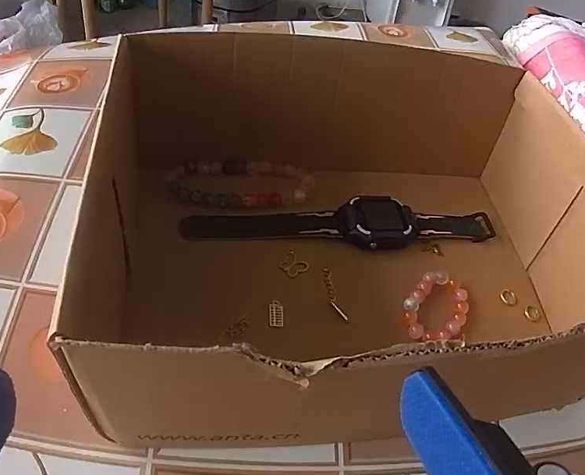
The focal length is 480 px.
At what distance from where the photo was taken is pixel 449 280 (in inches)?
12.23

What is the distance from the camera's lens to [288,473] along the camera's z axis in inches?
8.67

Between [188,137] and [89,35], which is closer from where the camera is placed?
[188,137]

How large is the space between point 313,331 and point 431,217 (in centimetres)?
13.5

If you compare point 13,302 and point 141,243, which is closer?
point 13,302

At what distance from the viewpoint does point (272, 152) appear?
0.353 metres

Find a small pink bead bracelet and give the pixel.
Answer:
(434, 307)

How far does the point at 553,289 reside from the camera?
0.306m

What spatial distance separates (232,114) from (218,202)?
0.206 ft

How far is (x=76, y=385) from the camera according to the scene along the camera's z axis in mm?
154

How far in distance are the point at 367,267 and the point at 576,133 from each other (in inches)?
6.80

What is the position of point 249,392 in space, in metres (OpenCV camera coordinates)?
(-0.014, 0.054, 0.162)

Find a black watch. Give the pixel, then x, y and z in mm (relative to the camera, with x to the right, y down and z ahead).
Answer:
(374,221), at (56, -10, 321)

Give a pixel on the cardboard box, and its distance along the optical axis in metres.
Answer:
(359, 389), 0.171 metres

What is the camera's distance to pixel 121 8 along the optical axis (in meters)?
1.566

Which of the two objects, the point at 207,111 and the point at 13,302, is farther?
the point at 207,111

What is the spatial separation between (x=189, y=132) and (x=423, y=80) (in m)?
0.173

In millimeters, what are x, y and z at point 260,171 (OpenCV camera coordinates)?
(-23, -49, 354)

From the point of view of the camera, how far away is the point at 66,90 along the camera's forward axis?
40.7 cm

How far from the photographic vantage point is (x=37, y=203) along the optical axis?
0.308m
